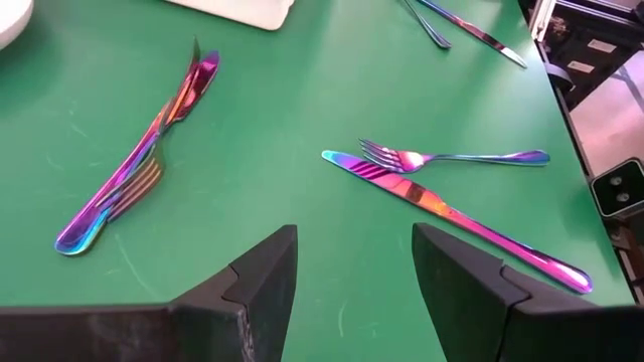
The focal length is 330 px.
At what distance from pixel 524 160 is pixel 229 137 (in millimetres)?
279

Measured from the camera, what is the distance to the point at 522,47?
45.7 centimetres

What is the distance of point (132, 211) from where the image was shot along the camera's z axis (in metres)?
0.22

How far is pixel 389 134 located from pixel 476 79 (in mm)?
164

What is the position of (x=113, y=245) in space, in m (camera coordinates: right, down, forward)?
(-0.133, 0.039, 0.204)

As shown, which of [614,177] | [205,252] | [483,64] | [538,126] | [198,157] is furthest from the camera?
[483,64]

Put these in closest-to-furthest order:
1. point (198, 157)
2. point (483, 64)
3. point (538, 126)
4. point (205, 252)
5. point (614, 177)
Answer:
1. point (205, 252)
2. point (198, 157)
3. point (614, 177)
4. point (538, 126)
5. point (483, 64)

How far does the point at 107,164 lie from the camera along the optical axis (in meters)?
0.23

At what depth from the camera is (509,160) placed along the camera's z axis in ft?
1.03

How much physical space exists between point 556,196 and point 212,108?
32.3 centimetres

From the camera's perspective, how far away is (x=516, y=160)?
316mm

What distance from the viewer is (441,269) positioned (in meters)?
0.08

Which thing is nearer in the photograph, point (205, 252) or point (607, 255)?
point (205, 252)

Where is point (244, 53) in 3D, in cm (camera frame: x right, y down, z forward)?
(-8.3, -13.4, 33.4)

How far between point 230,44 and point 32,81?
0.560ft

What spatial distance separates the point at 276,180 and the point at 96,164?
0.13 m

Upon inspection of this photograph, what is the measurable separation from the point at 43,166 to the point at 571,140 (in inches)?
18.97

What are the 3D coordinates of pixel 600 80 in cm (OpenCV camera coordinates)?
(53.3, -20.0, 62.5)

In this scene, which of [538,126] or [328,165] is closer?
[328,165]

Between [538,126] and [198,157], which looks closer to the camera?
[198,157]

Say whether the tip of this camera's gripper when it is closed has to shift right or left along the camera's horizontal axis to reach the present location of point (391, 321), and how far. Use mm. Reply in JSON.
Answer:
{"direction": "right", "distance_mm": 33}

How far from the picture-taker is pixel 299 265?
219 millimetres

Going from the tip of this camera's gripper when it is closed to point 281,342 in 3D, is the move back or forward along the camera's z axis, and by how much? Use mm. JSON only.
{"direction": "back", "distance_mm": 23}

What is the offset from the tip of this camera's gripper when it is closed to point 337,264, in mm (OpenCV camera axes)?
(-1, 37, 115)

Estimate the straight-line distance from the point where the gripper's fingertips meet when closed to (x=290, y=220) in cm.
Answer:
13.2

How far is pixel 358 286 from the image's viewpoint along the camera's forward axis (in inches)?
8.61

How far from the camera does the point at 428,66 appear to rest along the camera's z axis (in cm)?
38.5
